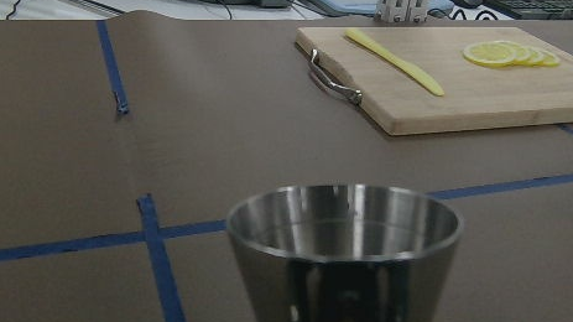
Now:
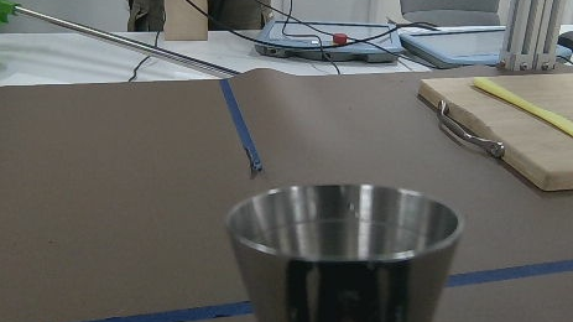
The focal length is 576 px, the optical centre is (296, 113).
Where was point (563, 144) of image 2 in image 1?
[414, 93]
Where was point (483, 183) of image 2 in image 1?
[338, 128]
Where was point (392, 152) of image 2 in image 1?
[260, 98]
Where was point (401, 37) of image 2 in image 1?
out of view
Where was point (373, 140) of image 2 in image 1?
[243, 86]
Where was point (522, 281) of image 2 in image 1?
hidden
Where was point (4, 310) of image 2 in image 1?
out of view
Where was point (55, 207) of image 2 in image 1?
out of view
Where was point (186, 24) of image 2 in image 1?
out of view
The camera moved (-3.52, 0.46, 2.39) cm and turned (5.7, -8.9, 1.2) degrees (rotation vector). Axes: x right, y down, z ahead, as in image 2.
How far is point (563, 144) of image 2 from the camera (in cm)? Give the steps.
Same point in image 1: (414, 93)
Lens distortion: small
Without the rotation = (414, 93) rotated by (-5.7, 8.9, -1.2) degrees = (512, 147)
Parallax in x = 512 - 563 = -51 px
Pixels from centre = 512 - 296 = 216 px
Depth = (focal length · move right - pixels from centre · move ahead) / parallax = (576 · (-3.52) - 216 · 2.39) / (-51) = (-2027.52 - 516.24) / (-51) = -2543.76 / (-51) = 49.9 cm
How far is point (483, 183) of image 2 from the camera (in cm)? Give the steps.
Same point in image 1: (338, 128)
Lens distortion: small
Without the rotation = (338, 128) rotated by (-5.7, 8.9, -1.2) degrees = (431, 185)
Parallax in x = 431 - 483 = -52 px
Pixels from centre = 431 - 296 = 135 px
Depth = (focal length · move right - pixels from centre · move ahead) / parallax = (576 · (-3.52) - 135 · 2.39) / (-52) = (-2027.52 - 322.65) / (-52) = -2350.17 / (-52) = 45.2 cm
